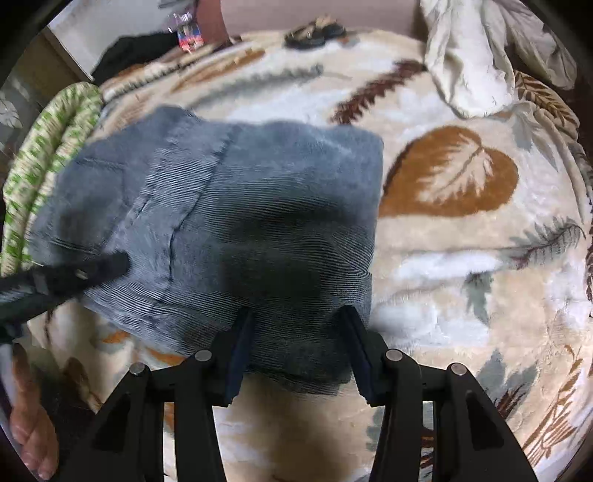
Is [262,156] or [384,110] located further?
[384,110]

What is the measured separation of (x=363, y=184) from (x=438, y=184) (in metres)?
0.086

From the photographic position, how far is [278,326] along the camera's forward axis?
0.371ft

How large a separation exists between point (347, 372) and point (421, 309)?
0.190 ft

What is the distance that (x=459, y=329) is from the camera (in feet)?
0.357

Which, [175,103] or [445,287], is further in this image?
[175,103]

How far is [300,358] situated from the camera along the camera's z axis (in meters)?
0.110

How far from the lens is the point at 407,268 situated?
0.131 metres

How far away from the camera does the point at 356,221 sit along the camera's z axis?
11.7 centimetres

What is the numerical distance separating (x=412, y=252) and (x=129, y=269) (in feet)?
0.640

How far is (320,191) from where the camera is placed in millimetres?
120

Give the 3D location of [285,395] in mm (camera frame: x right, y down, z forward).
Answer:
(-6, 86, 120)

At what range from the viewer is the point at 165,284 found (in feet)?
0.414

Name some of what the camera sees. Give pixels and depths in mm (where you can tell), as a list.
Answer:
- white wall [96, 29]
- leaf-patterned blanket [463, 259]: 119 mm

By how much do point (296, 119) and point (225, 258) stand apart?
0.159m

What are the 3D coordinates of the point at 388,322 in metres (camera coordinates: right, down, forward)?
(0.055, 0.040, 0.124)

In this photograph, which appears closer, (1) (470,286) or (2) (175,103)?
(1) (470,286)

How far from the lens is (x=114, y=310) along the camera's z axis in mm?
127
